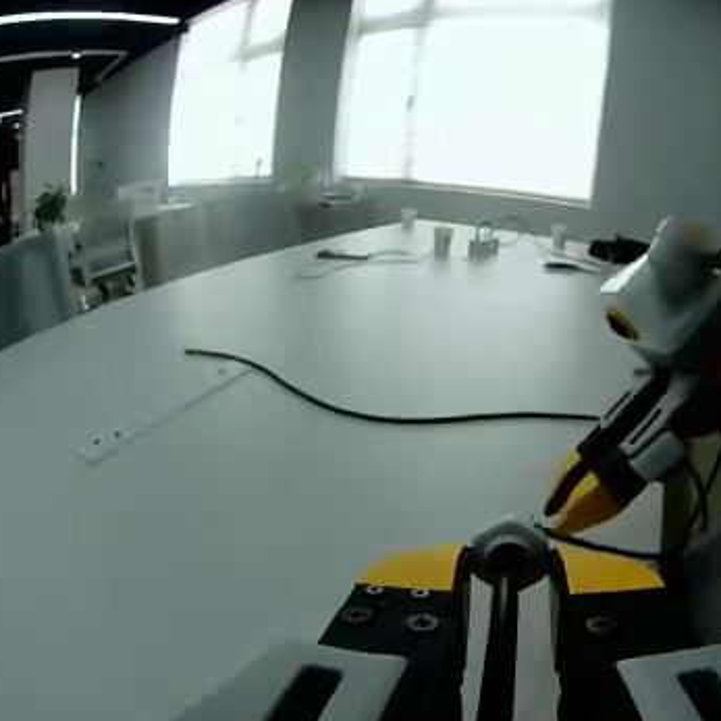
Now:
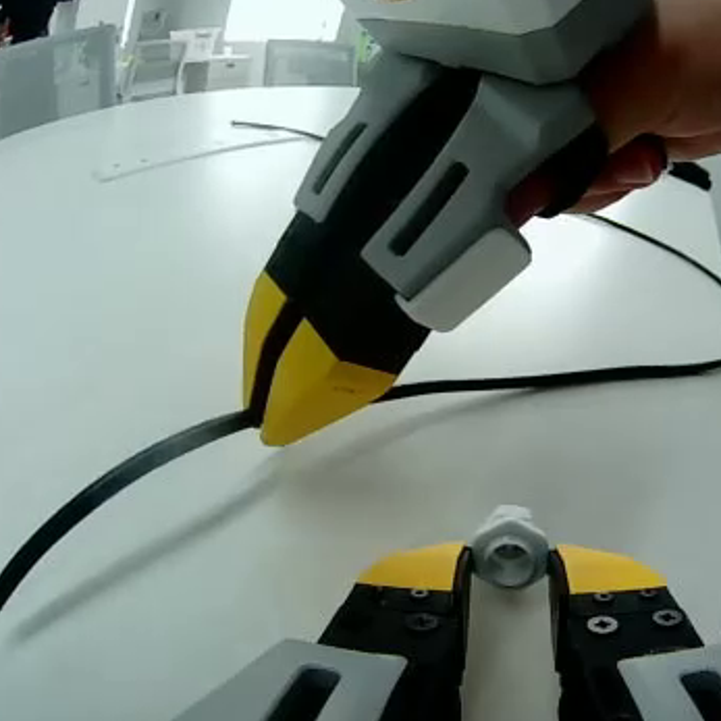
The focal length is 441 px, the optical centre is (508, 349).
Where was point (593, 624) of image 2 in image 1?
on the gripper
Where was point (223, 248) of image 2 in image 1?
[222, 562]
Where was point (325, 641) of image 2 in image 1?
on the gripper
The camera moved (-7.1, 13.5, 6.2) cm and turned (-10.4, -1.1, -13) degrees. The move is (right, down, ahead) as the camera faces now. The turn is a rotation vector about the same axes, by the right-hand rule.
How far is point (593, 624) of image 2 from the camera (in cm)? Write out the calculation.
Same point in image 1: it moves with the camera, so can't triangulate
Depth by eye ~ 7.1 cm
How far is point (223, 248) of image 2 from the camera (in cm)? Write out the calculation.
Same point in image 1: (222, 562)
Lens distortion: too large to triangulate
Depth by eye ~ 24.3 cm
